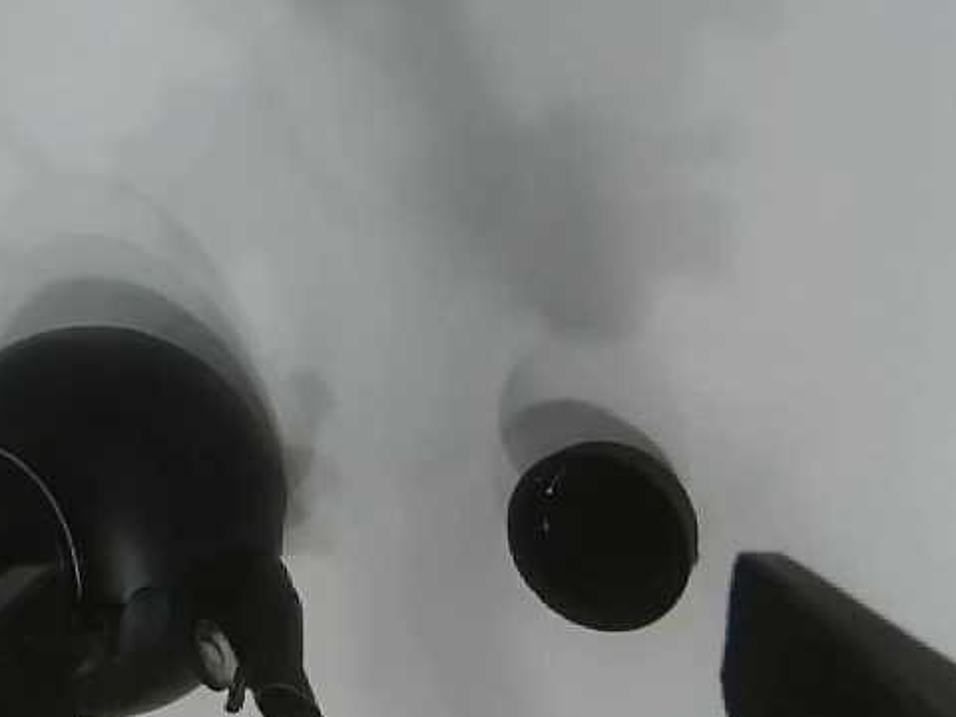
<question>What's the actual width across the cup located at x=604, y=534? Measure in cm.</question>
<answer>~5.7 centimeters</answer>
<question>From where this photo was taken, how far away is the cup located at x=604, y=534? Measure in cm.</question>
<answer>~31.2 centimeters</answer>
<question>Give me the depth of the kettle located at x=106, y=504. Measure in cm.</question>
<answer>~29.2 centimeters</answer>
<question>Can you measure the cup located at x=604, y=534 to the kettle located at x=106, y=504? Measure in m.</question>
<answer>~0.152 meters</answer>
